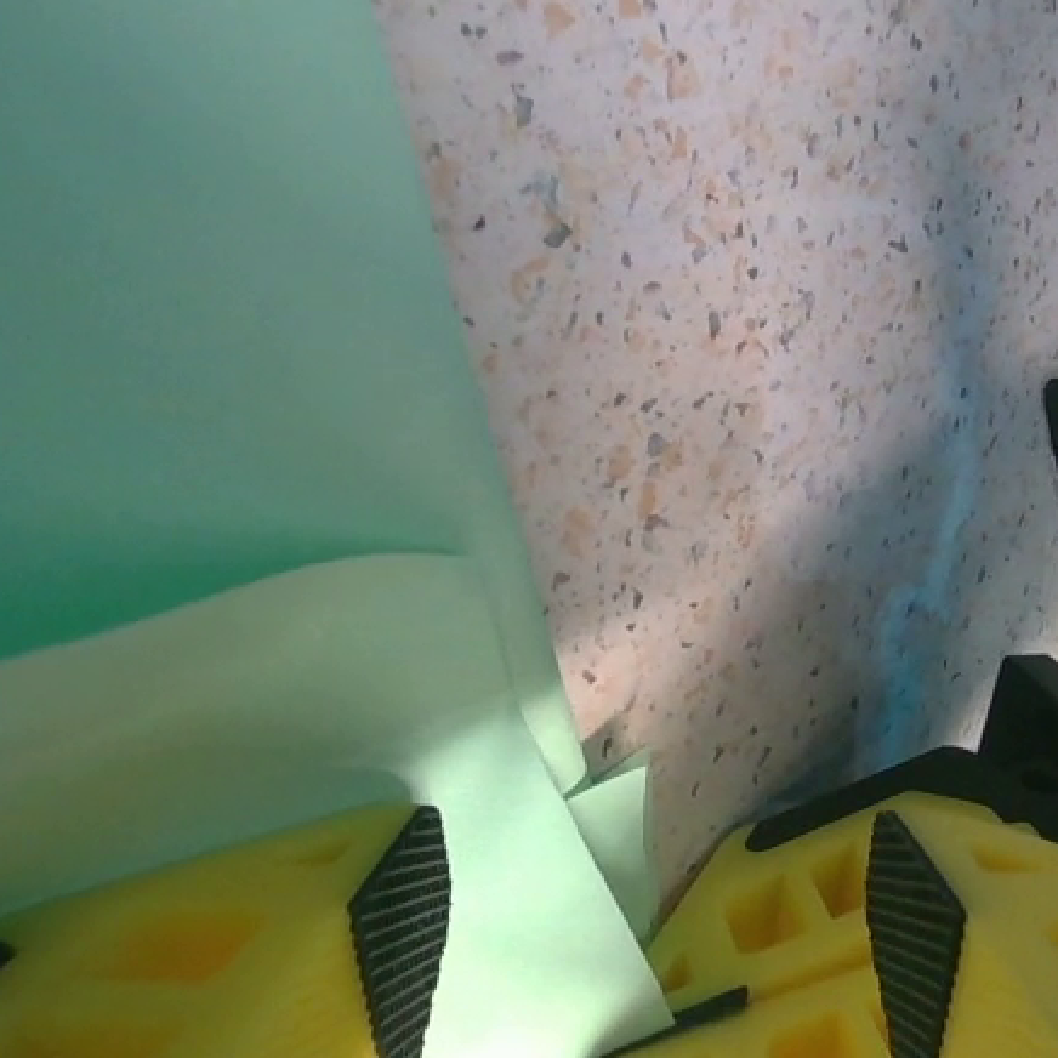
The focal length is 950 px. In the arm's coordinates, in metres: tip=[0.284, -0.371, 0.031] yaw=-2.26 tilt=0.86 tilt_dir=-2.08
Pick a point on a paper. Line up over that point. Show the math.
Paper: at (328, 687)
Going straight down, the gripper lands at: (528, 773)
Error right in the image ≈ -0.022 m
Error up in the image ≈ 0.020 m
Image right, in the arm's axes = (cos(yaw), sin(yaw)) = (cos(-2.26), sin(-2.26)) = (-0.636, -0.772)
Image up, in the arm's axes = (-sin(yaw), cos(yaw)) = (0.772, -0.636)
Move = error right × image right + error up × image up = -0.022 × (-0.636, -0.772) + 0.020 × (0.772, -0.636) = (0.029, 0.004) m
Target = tip + move = (0.284, -0.371) + (0.029, 0.004) = (0.313, -0.367) m
Distance to move = √(0.029² + 0.004²) = 0.029 m
Lined up before the move (within 0.02 m)? 0.029 ≥ 0.02, so no
